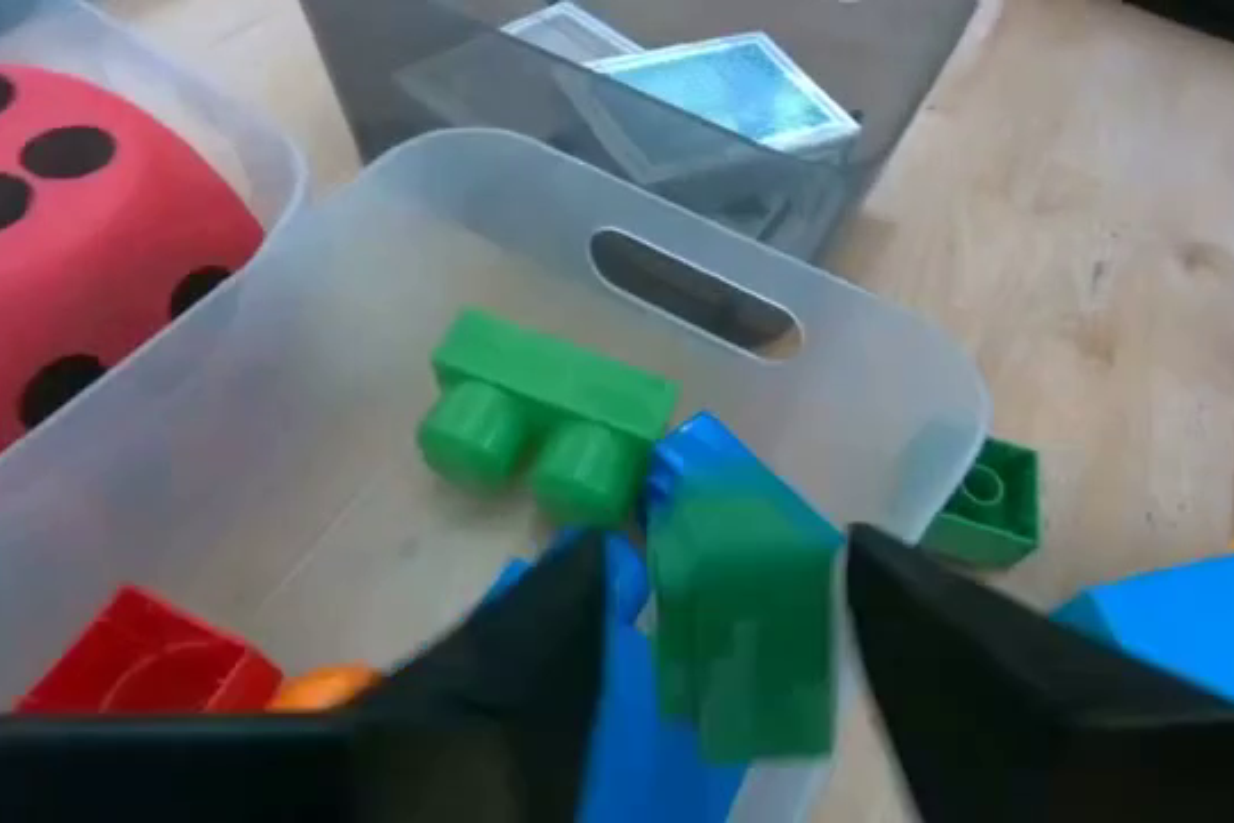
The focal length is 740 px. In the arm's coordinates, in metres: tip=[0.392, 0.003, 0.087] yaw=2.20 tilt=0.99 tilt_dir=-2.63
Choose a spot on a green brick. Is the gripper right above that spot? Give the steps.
Green brick: at (743, 618)
Going straight down, the gripper lands at: (721, 548)
Offset right in the image ~ 0.000 m
Offset up in the image ~ -0.014 m
Image right, in the arm's axes = (cos(yaw), sin(yaw)) = (cos(2.20), sin(2.20)) = (-0.589, 0.808)
Image up, in the arm's axes = (-sin(yaw), cos(yaw)) = (-0.808, -0.589)
Move = offset right * image right + offset up * image up = 0.000 * (-0.589, 0.808) + (-0.014) * (-0.808, -0.589) = (0.011, 0.008) m
Goal = tip + move = (0.392, 0.003) + (0.011, 0.008) = (0.403, 0.011) m
Length of the move = sqrt(0.011**2 + 0.008**2) = 0.014 m
Lined up (within 0.02 m)? 0.014 < 0.02, so yes
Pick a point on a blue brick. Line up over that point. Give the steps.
Blue brick: at (714, 458)
Going straight down, the gripper lands at: (721, 548)
Offset right in the image ~ 0.015 m
Offset up in the image ~ 0.052 m
Image right, in the arm's axes = (cos(yaw), sin(yaw)) = (cos(2.20), sin(2.20)) = (-0.589, 0.808)
Image up, in the arm's axes = (-sin(yaw), cos(yaw)) = (-0.808, -0.589)
Move = offset right * image right + offset up * image up = 0.015 * (-0.589, 0.808) + 0.052 * (-0.808, -0.589) = (-0.051, -0.019) m
Goal = tip + move = (0.392, 0.003) + (-0.051, -0.019) = (0.341, -0.016) m
Length of the move = sqrt((-0.051)**2 + (-0.019)**2) = 0.054 m
Lined up to begin with (within 0.02 m)? 0.054 >= 0.02, so no
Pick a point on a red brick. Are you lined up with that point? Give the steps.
Red brick: at (145, 652)
Going straight down, the gripper lands at: (721, 548)
Offset right in the image ~ -0.101 m
Offset up in the image ~ -0.001 m
Image right, in the arm's axes = (cos(yaw), sin(yaw)) = (cos(2.20), sin(2.20)) = (-0.589, 0.808)
Image up, in the arm's axes = (-sin(yaw), cos(yaw)) = (-0.808, -0.589)
Move = offset right * image right + offset up * image up = -0.101 * (-0.589, 0.808) + (-0.001) * (-0.808, -0.589) = (0.060, -0.081) m
Goal = tip + move = (0.392, 0.003) + (0.060, -0.081) = (0.452, -0.078) m
Length of the move = sqrt(0.060**2 + (-0.081)**2) = 0.101 m
Lined up (within 0.02 m)? 0.101 >= 0.02, so no
